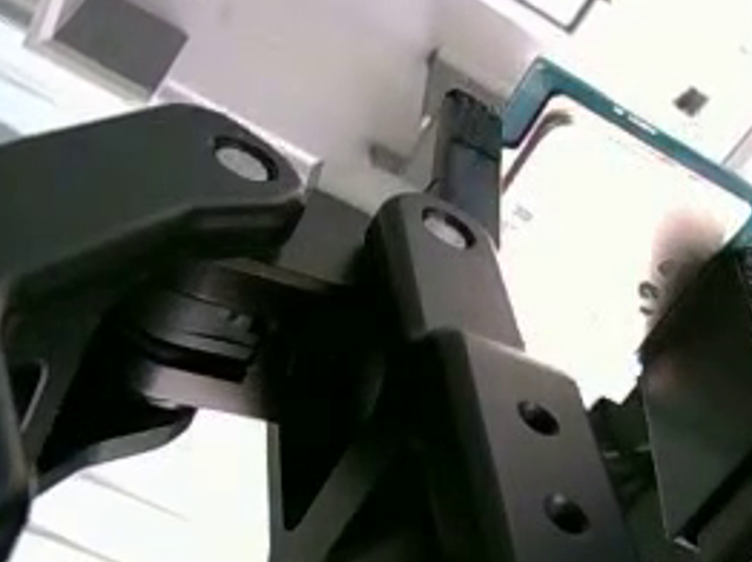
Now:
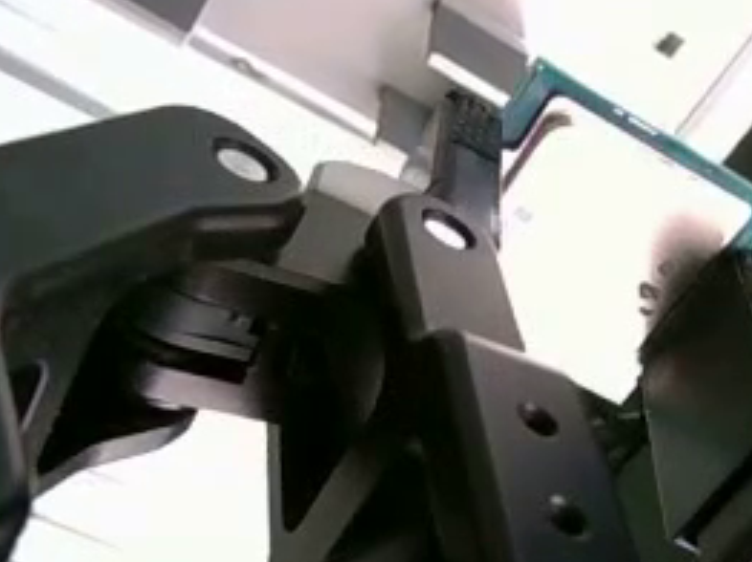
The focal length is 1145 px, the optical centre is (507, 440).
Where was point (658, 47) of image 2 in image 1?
[678, 103]
